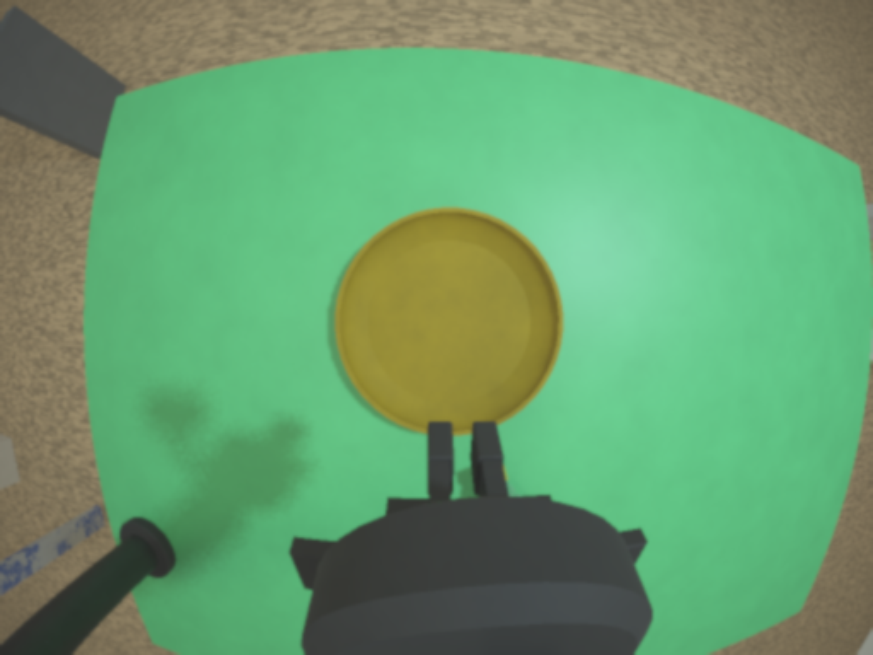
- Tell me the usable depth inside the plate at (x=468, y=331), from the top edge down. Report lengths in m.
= 0.021
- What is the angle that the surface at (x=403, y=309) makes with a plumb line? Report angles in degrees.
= 90
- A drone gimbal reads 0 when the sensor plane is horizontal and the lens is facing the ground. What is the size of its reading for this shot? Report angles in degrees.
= 2
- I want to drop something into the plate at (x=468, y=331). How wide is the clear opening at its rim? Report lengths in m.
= 0.200
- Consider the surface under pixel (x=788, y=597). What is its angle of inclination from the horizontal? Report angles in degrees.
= 0
